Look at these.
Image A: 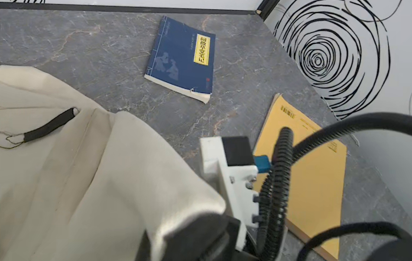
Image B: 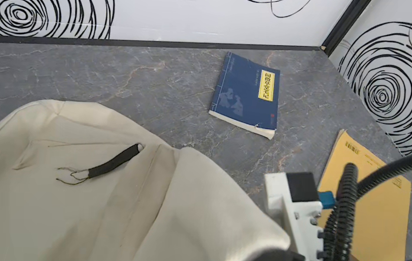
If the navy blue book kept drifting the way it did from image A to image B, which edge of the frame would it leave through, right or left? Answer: Right
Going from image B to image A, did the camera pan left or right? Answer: Right
